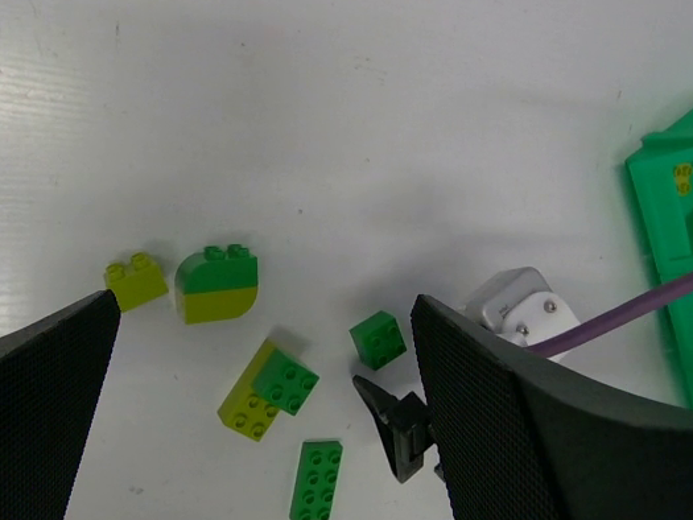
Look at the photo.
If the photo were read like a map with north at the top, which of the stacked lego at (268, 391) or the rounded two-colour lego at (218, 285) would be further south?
the stacked lego
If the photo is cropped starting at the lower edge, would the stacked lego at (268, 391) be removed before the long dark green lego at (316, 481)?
no
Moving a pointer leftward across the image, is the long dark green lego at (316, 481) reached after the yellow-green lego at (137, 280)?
no
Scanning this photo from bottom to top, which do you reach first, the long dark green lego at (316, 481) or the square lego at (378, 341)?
the long dark green lego
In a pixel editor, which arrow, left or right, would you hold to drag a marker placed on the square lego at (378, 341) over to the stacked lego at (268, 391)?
left
